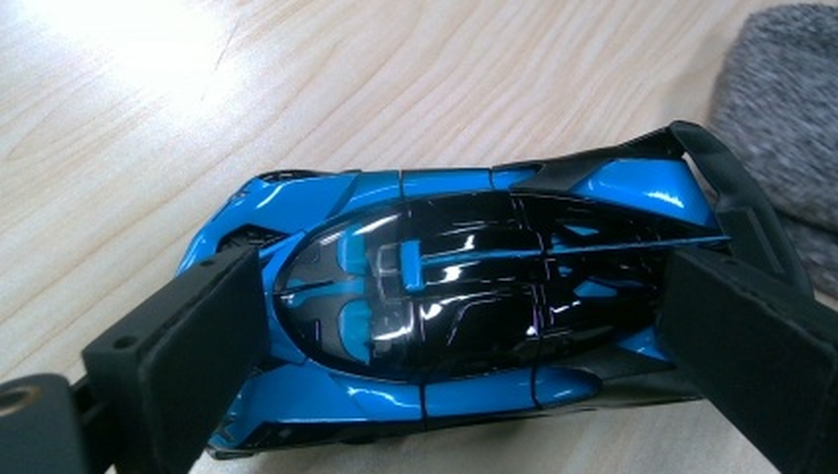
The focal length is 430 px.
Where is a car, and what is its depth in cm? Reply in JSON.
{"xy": [463, 281], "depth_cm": 8.8}
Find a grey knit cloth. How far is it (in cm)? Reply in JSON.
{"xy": [775, 101], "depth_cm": 15.0}
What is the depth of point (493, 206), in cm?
9.8
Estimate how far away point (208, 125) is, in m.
0.148
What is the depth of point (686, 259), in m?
0.077
